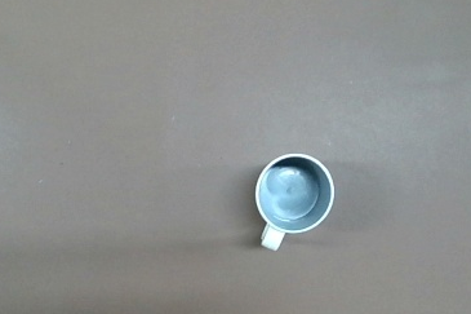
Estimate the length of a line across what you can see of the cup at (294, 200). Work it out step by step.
Actual size ~ 9.0 cm
Edges: (257, 205), (333, 196)
Size in pixels = sqrt((333 - 257)**2 + (205 - 196)**2) = 77 px
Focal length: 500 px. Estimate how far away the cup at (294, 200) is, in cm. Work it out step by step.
Distance from the camera = focal length * actual size / size in pixels = 500 * 9.0 / 77 = 58.4 cm
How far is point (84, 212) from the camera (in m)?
0.633
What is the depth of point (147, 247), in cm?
63.3
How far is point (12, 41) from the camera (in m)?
0.616
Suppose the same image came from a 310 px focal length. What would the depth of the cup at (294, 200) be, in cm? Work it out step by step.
Distance from the camera = focal length * actual size / size in pixels = 310 * 9.0 / 77 = 36.2 cm
